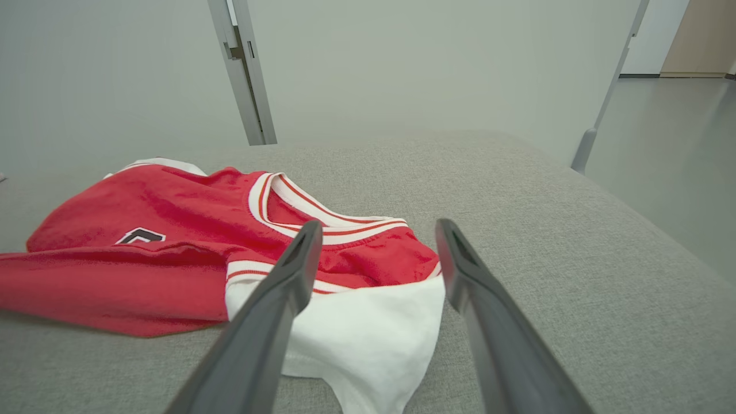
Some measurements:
(1) Based on this photo, what's the distance between the spot at (491, 255) and the spot at (430, 296)? In centimeters, please.
Solution: Approx. 10.3 centimeters.
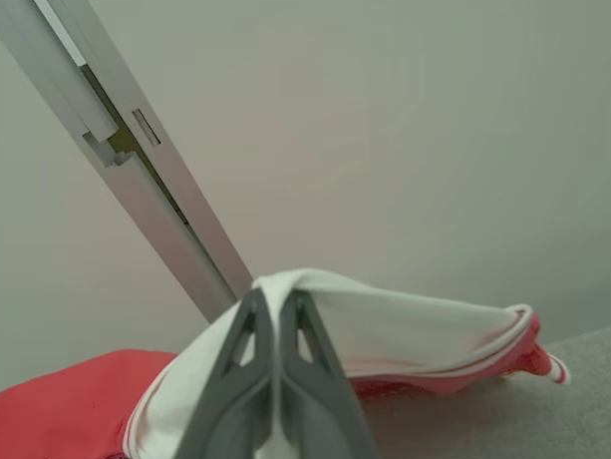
(2) Based on this photo, what's the distance between the spot at (365, 164) and the spot at (378, 67)? In centimeters, please.
Solution: Approx. 8.3 centimeters.
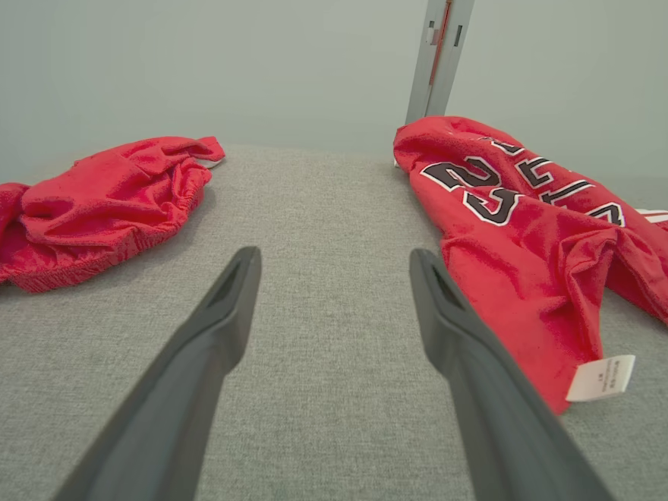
(3) Based on this photo, what's the distance between the spot at (575, 397) and the spot at (369, 474)? In centimeters, please.
Solution: Approx. 11.6 centimeters.
